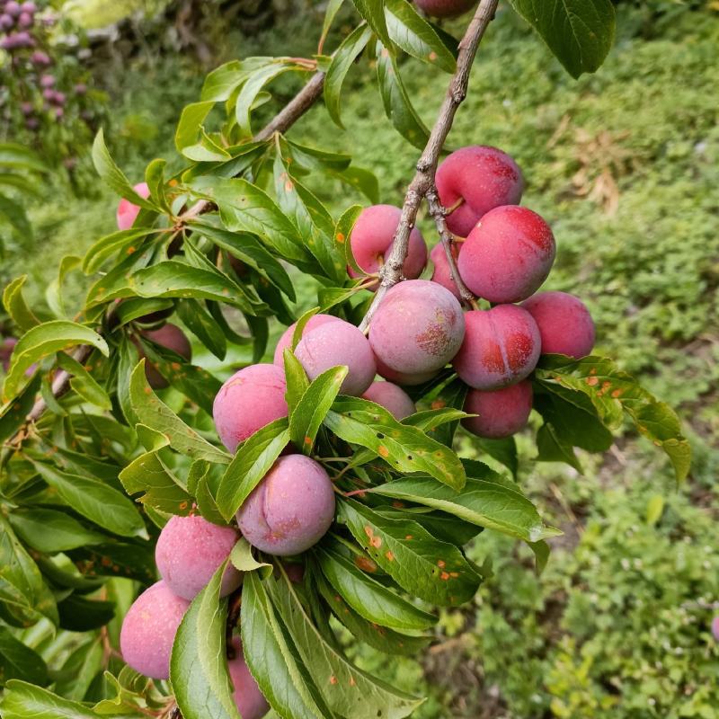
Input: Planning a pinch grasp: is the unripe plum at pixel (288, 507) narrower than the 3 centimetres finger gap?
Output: No.
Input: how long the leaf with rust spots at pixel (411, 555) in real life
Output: 7.3 centimetres.
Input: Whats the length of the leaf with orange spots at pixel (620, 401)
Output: 9.0 centimetres.
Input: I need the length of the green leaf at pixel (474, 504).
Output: 8.7 centimetres.
